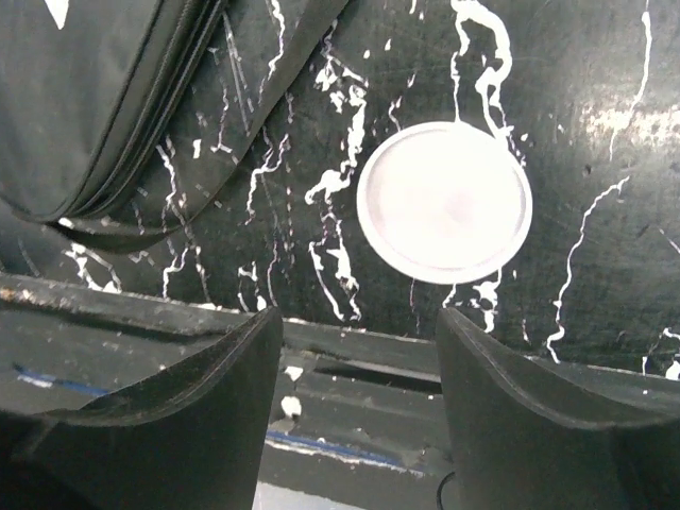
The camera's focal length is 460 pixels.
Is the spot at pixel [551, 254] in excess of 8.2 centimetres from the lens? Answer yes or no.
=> yes
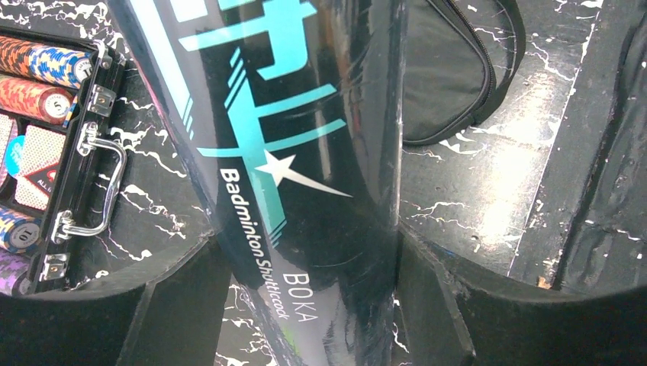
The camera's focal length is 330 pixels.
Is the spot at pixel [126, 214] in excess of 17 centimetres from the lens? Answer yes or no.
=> yes
